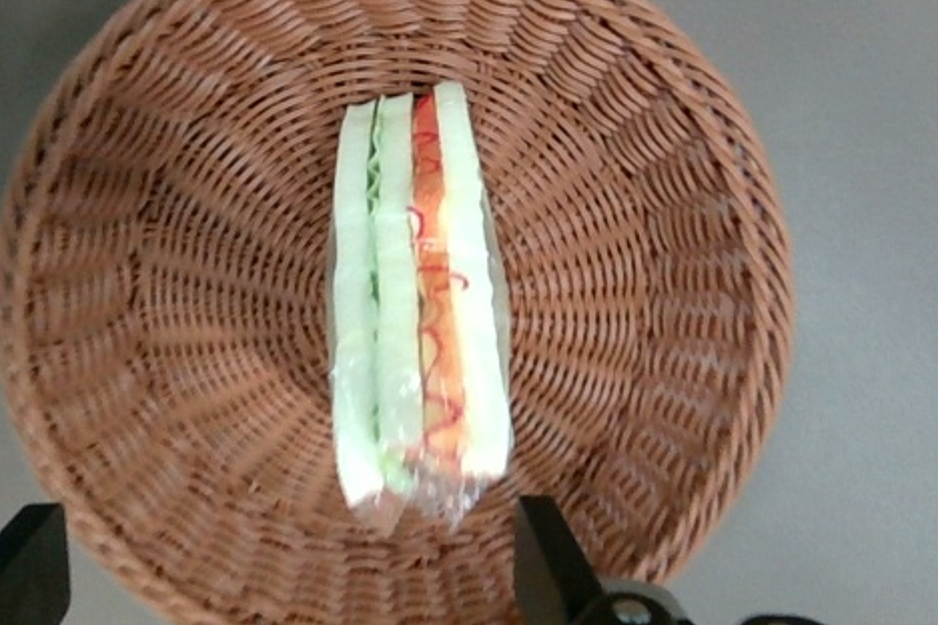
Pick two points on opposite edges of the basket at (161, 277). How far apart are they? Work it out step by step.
Actual size ≈ 29.1 cm
Edges: (45, 485), (734, 99)
Apparent size = sqrt((734 - 45)^2 + (485 - 99)^2) = 790 px
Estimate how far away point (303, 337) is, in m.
0.324
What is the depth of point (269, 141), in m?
0.312
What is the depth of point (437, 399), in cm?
22.0
